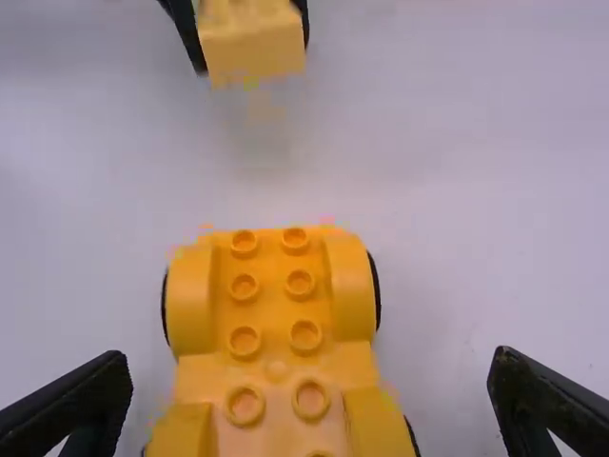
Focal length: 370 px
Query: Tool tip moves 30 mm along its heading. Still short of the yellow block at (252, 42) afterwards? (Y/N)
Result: Y
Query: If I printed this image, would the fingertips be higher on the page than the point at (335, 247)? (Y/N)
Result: N
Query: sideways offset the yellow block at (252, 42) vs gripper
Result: 18 mm to the left
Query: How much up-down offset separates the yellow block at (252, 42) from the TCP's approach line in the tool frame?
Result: 76 mm up
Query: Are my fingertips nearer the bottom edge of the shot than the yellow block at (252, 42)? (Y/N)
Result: Y
